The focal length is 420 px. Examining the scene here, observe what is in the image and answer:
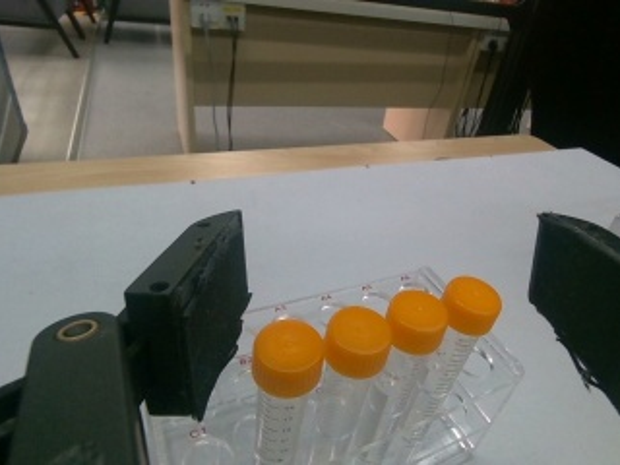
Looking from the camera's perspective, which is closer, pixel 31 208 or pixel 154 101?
pixel 31 208

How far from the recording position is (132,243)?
1.128 ft

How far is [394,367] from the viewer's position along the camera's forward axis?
0.479 ft

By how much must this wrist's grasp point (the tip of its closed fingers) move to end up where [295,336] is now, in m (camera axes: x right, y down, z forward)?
(-0.024, 0.029, 0.015)

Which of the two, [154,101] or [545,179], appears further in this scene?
[154,101]

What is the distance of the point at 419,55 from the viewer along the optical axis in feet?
5.487

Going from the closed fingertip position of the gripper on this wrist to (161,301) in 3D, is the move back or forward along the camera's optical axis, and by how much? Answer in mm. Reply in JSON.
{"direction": "back", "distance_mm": 42}

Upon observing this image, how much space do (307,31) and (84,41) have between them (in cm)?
260.8

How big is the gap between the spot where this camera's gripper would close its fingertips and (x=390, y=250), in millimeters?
265

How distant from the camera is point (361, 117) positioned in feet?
8.550

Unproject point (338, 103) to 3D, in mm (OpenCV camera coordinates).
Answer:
(118, -523, 1706)

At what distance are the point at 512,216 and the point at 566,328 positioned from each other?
0.389 meters

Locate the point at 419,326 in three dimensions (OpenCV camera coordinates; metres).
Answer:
(0.036, 0.030, 0.134)

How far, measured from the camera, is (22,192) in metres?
0.423

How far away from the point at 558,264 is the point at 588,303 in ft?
0.041

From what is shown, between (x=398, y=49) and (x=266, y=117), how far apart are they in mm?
991

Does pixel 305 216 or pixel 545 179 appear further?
pixel 545 179

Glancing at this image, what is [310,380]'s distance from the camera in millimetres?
120

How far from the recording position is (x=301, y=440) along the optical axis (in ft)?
0.493

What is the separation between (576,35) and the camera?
1.264 m

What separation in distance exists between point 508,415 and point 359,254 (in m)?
0.168

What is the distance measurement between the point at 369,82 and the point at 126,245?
1.528m

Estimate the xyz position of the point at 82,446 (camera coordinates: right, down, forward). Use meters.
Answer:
(-0.024, 0.022, 0.046)

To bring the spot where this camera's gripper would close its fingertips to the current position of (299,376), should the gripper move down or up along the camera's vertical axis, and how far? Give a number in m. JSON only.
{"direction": "down", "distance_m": 0.038}

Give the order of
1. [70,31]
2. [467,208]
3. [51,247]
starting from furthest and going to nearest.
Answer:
[70,31] → [467,208] → [51,247]

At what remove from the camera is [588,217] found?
0.454 m

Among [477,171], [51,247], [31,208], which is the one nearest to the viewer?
[51,247]
